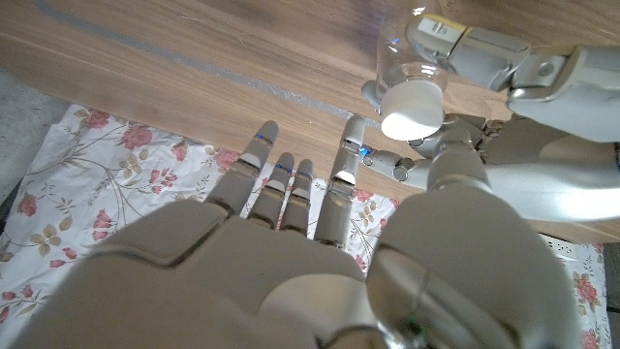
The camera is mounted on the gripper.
the depth at point (205,31)? approx. 255 mm
I'm trying to figure out if point (282,146) or point (483,92) is closer to the camera. Which? point (483,92)
So how far away from us is point (77,96) in this picture? approx. 441 mm
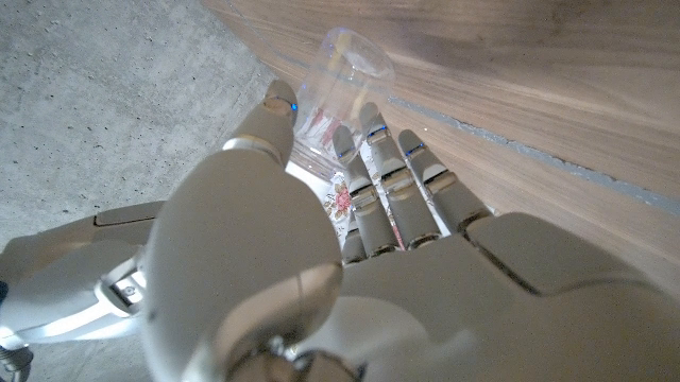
the depth at point (460,96)? approx. 202 mm
I'm trying to figure out if point (98,136) or point (291,53) is closer to the camera. Which? point (291,53)
So how far away from us is point (506,21) in this picture? approx. 121 mm
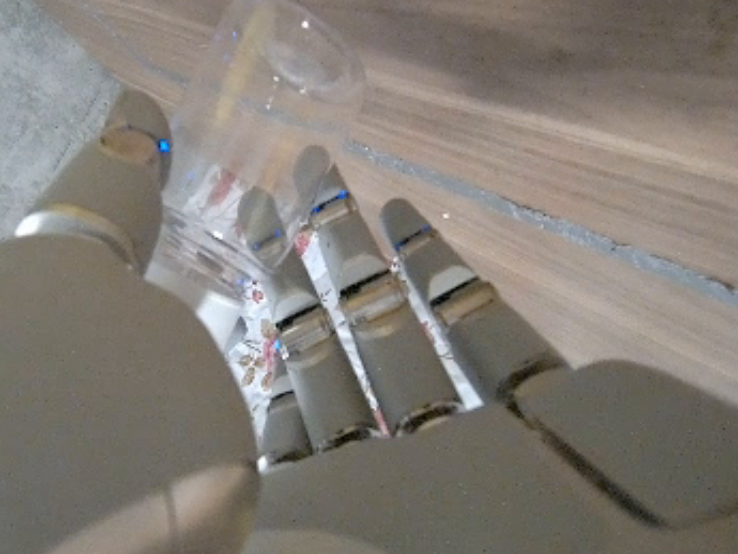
the depth at point (570,52)? approx. 166 mm
I'm trying to figure out if point (548,31) or point (435,101) is closer to the camera. Which? point (548,31)
So how far away from us is point (424,155) in this picture? approx. 283 mm
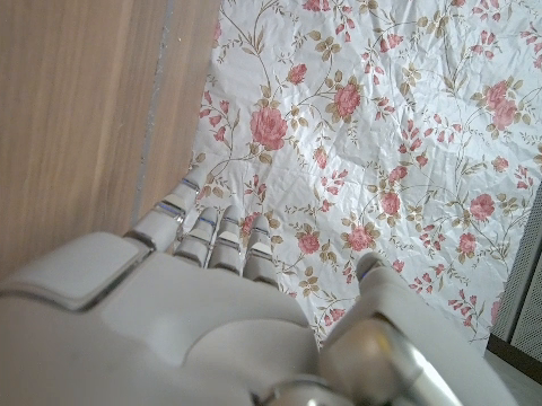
the depth at point (444,117)? approx. 594 mm
I'm trying to figure out if point (300,104) or point (191,106) is closer to the camera. Which? point (191,106)
So how far away from us is point (439,301) in this picture? approx. 635 mm
